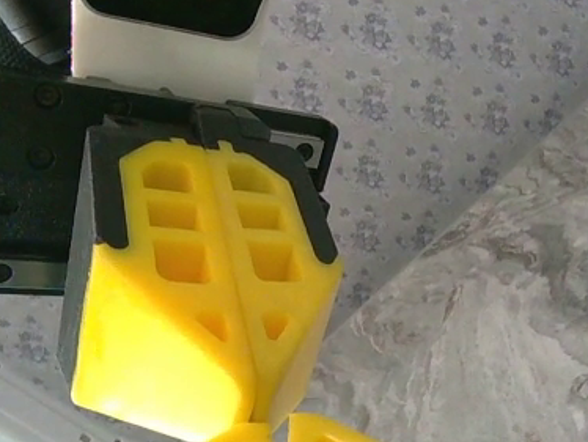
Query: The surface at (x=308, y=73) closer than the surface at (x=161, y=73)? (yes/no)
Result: no
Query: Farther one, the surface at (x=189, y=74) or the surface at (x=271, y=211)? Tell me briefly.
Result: the surface at (x=189, y=74)
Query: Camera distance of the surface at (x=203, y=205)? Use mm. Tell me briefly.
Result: Estimated at 126 millimeters.
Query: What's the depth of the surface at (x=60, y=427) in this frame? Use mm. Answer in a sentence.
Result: That's 445 millimeters.
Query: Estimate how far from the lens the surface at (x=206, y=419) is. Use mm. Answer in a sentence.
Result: I'd say 104 millimeters.
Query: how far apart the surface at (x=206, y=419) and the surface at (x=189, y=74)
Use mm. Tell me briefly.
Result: approx 94 millimeters
